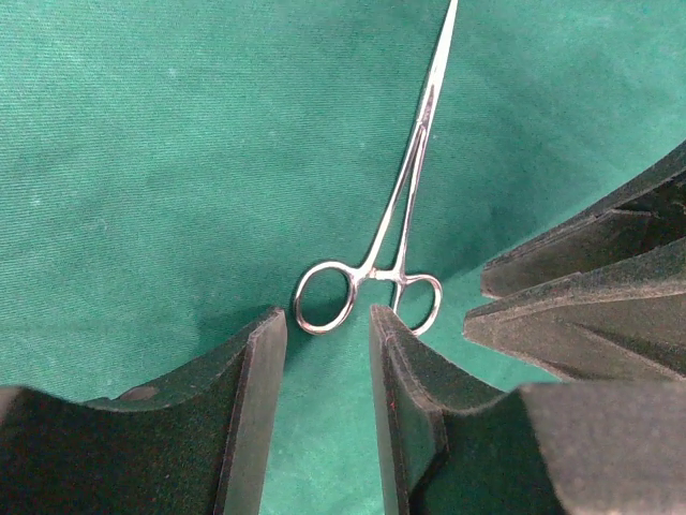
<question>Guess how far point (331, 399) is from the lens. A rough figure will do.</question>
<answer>About 0.17 m.</answer>
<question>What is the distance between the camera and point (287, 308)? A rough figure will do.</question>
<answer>That's 0.15 m.</answer>
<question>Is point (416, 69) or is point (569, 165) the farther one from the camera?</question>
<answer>Point (569, 165), by depth.</answer>
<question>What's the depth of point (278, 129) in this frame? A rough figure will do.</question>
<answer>About 0.13 m from the camera.</answer>
